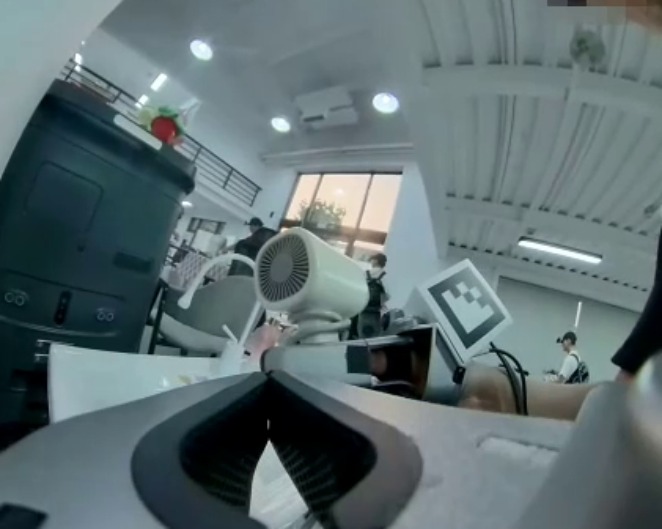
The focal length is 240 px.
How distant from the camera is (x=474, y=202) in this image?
3.137m

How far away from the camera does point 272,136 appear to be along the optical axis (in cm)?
615.5

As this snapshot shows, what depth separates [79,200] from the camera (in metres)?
0.331

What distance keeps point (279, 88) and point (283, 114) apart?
78.8 cm

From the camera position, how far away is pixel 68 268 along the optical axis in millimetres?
336

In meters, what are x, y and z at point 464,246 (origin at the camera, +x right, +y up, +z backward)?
(2.644, 0.325, -4.607)

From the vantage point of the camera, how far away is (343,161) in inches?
243.97

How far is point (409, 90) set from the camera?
1644 millimetres

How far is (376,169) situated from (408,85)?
4584 mm

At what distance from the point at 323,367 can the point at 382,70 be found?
514.1 cm

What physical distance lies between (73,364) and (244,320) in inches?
25.76

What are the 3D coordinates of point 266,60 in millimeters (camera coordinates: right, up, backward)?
(-1094, 4196, -3779)

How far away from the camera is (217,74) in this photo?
4.071 metres

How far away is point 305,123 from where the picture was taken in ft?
18.233

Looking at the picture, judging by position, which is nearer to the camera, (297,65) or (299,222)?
(297,65)

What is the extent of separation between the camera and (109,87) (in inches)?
113.78

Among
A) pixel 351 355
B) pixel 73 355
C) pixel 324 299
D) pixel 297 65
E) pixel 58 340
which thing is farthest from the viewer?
pixel 297 65

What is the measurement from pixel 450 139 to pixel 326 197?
466.2cm

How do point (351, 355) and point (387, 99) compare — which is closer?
point (351, 355)

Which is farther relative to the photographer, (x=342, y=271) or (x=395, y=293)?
(x=395, y=293)

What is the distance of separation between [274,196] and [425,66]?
19.674ft

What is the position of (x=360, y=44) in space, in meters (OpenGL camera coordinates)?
(0.727, 3.685, -3.216)

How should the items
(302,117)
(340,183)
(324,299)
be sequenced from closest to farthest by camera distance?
(324,299) → (302,117) → (340,183)
